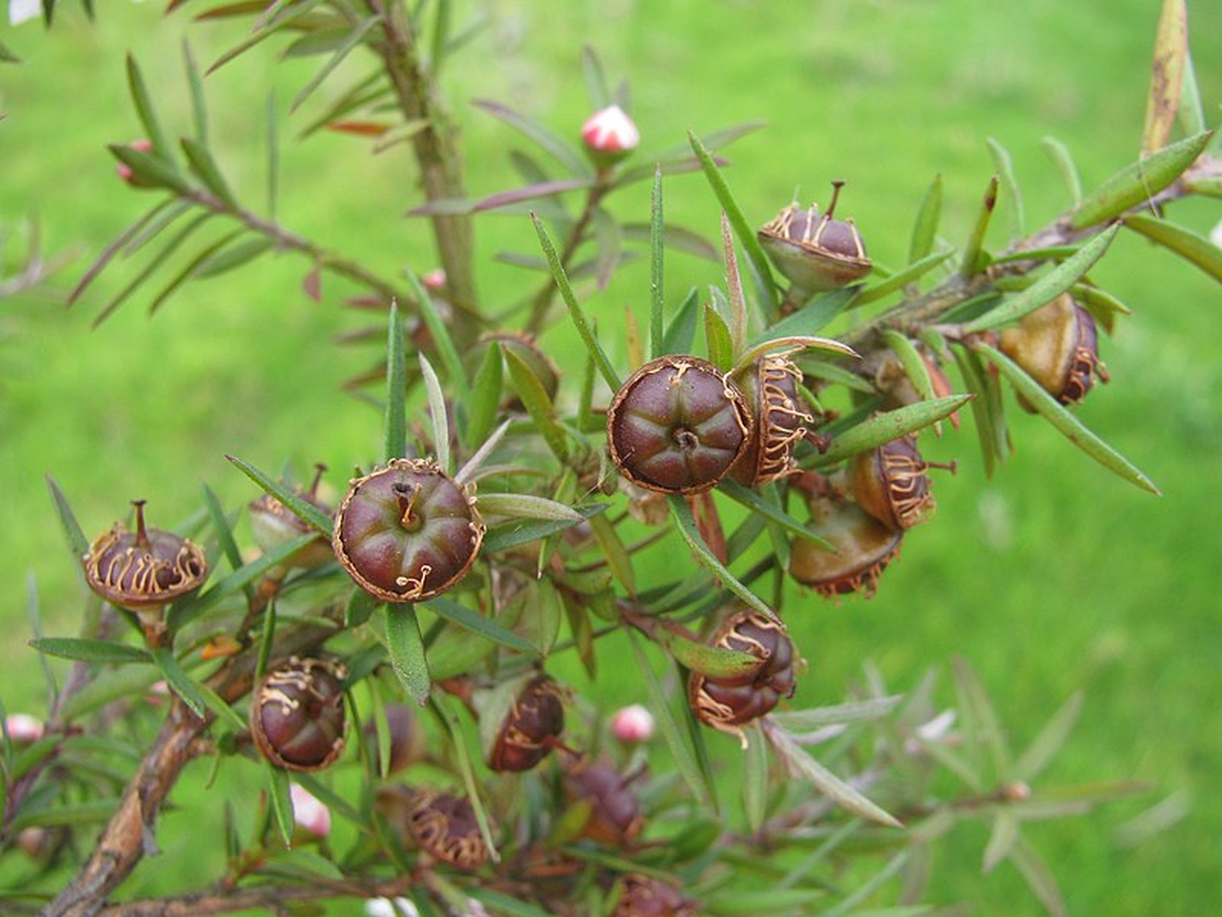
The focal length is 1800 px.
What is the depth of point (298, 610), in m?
0.113
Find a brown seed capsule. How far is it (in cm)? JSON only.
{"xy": [407, 531], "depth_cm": 9.4}
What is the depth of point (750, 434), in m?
0.094
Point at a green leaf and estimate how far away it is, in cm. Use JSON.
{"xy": [656, 271], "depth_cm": 9.3}
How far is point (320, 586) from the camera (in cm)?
11.2
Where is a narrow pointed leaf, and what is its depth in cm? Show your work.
Pixel: (1066, 421)
Edge pixels: (975, 344), (1157, 494)
Apparent span = √((1157 − 975)² + (494 − 344)²) = 236 px
True span ≈ 1.3 cm
Distance from the camera = focal length × true span ÷ apparent span = 1800 × 1.3 ÷ 236 = 9.9 cm
